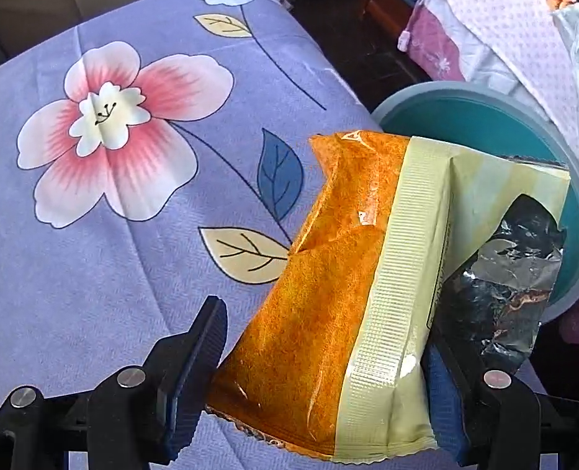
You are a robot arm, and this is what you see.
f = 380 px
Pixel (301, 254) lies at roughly 117 mm from the camera.
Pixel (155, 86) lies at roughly 246 mm from the camera.
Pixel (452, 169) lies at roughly 110 mm from the camera.
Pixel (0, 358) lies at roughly 172 mm from the camera.
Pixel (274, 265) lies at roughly 196 mm from the camera.
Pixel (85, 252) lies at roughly 199 mm from the camera.
